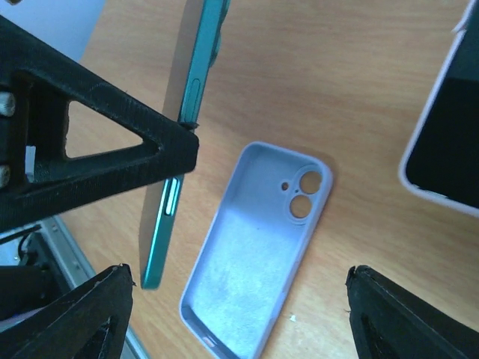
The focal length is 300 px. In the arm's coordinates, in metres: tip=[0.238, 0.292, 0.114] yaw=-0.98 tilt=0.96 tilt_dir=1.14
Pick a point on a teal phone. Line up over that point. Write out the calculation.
Teal phone: pixel (198, 43)
Going straight down, the gripper lands at: (343, 279)
Offset right in the image ≈ -0.006 m
Offset up in the image ≈ 0.087 m
Image right, in the arm's axes = (cos(yaw), sin(yaw)) = (cos(-0.98), sin(-0.98)) = (0.557, -0.830)
Image up, in the arm's axes = (-sin(yaw), cos(yaw)) = (0.830, 0.557)
Move = offset right × image right + offset up × image up = -0.006 × (0.557, -0.830) + 0.087 × (0.830, 0.557) = (0.069, 0.053) m
Target = tip + move = (0.238, 0.292) + (0.069, 0.053) = (0.307, 0.345) m
Distance to move = √(0.069² + 0.053²) = 0.087 m
Lined up to begin with (within 0.02 m)? 0.087 ≥ 0.02, so no
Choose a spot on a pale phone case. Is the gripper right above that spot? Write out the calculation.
Pale phone case: pixel (255, 244)
Going straight down, the gripper lands at: (343, 279)
Offset right in the image ≈ -0.061 m
Offset up in the image ≈ 0.024 m
Image right, in the arm's axes = (cos(yaw), sin(yaw)) = (cos(-0.98), sin(-0.98)) = (0.557, -0.830)
Image up, in the arm's axes = (-sin(yaw), cos(yaw)) = (0.830, 0.557)
Move = offset right × image right + offset up × image up = -0.061 × (0.557, -0.830) + 0.024 × (0.830, 0.557) = (-0.014, 0.064) m
Target = tip + move = (0.238, 0.292) + (-0.014, 0.064) = (0.224, 0.356) m
Distance to move = √((-0.014)² + 0.064²) = 0.066 m
Lined up (within 0.02 m)? 0.066 ≥ 0.02, so no
